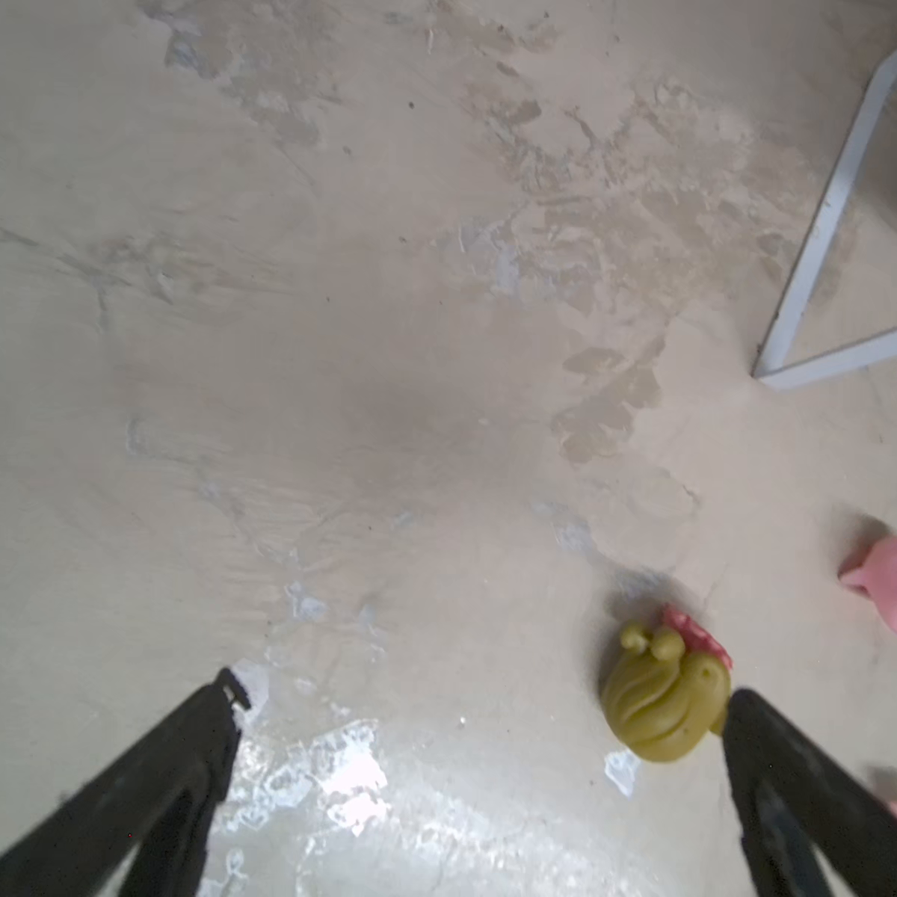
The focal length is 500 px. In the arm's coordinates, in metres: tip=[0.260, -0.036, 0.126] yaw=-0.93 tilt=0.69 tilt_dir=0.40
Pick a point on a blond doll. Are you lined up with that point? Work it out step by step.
Blond doll: pixel (660, 707)
Spot straight below the gripper: (420, 626)
Offset right in the image ~ 0.085 m
Offset up in the image ~ -0.025 m
Image right, in the arm's axes = (cos(yaw), sin(yaw)) = (cos(-0.93), sin(-0.93)) = (0.598, -0.802)
Image up, in the arm's axes = (-sin(yaw), cos(yaw)) = (0.802, 0.598)
Move = offset right * image right + offset up * image up = 0.085 * (0.598, -0.802) + (-0.025) * (0.802, 0.598) = (0.031, -0.083) m
Goal = tip + move = (0.260, -0.036) + (0.031, -0.083) = (0.291, -0.119) m
Distance to move = sqrt(0.031**2 + (-0.083)**2) = 0.089 m
Lined up (within 0.02 m)? 0.089 >= 0.02, so no
